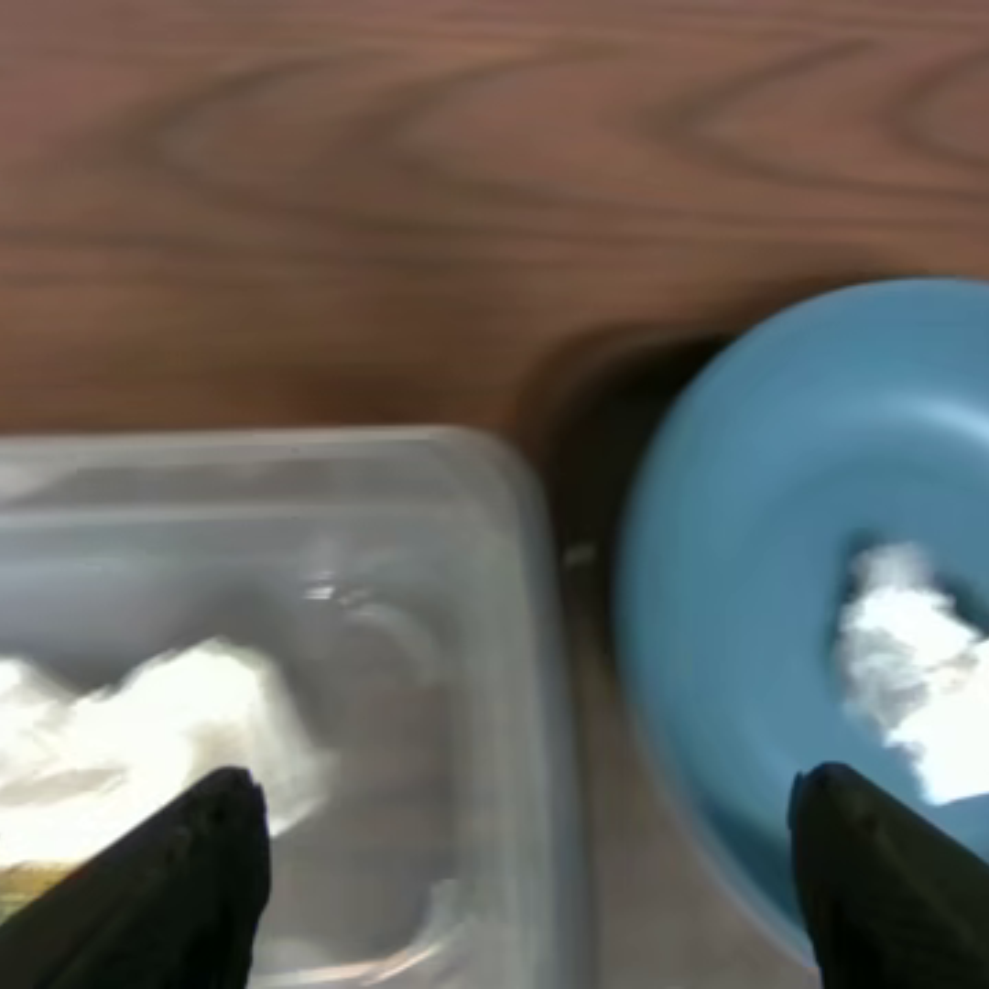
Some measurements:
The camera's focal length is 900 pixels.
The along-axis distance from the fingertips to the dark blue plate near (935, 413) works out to 199 mm.
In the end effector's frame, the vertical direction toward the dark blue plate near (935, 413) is down.
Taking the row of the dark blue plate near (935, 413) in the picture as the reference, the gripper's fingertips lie below it.
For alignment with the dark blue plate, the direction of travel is right.
